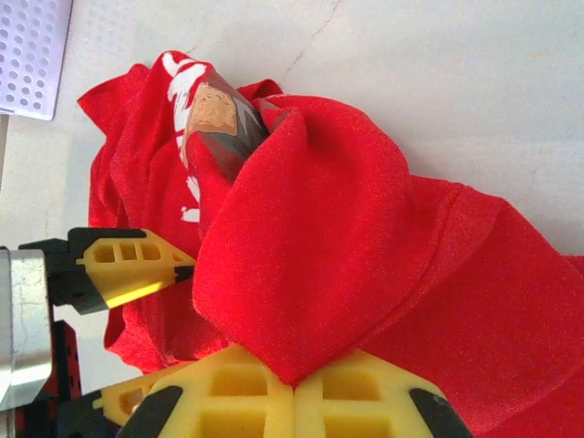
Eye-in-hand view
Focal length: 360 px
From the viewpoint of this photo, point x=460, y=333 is 15.6 cm away.
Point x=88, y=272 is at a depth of 17.7 cm.
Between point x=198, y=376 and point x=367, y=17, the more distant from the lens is point x=367, y=17.
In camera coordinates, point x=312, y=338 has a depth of 7.6 cm.
